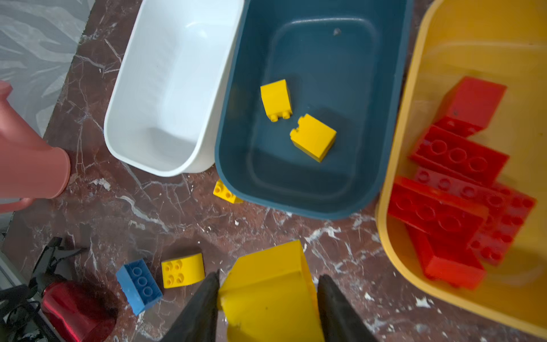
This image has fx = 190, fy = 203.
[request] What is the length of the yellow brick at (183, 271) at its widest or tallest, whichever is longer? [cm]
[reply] I'd say 5.8 cm.
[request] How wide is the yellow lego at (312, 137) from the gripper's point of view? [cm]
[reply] About 4.2 cm.
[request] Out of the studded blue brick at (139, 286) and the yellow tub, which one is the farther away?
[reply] The studded blue brick is further.
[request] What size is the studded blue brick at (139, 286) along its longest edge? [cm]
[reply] About 6.9 cm, I think.
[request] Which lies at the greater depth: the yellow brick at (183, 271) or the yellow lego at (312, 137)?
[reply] The yellow brick is the farther one.
